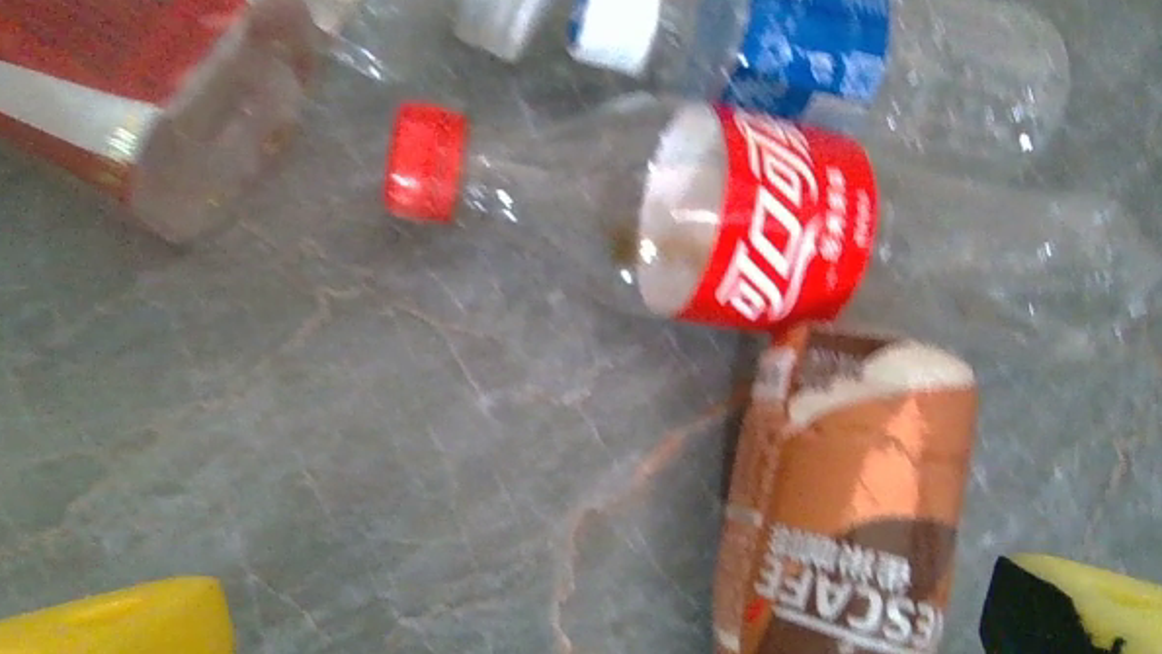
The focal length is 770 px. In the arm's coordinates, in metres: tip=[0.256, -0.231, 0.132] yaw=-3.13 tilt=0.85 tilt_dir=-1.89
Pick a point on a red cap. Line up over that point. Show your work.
Red cap: at (428, 133)
Where the gripper would land: (448, 588)
Gap right in the image ≈ -0.018 m
Gap up in the image ≈ 0.106 m
Image right, in the arm's axes = (cos(yaw), sin(yaw)) = (cos(-3.13), sin(-3.13)) = (-1.000, -0.012)
Image up, in the arm's axes = (-sin(yaw), cos(yaw)) = (0.012, -1.000)
Move = gap right × image right + gap up × image up = -0.018 × (-1.000, -0.012) + 0.106 × (0.012, -1.000) = (0.019, -0.106) m
Goal = tip + move = (0.256, -0.231) + (0.019, -0.106) = (0.275, -0.337) m
Distance to move = √(0.019² + (-0.106)²) = 0.108 m
Already lined up (within 0.02 m)? 0.108 ≥ 0.02, so no
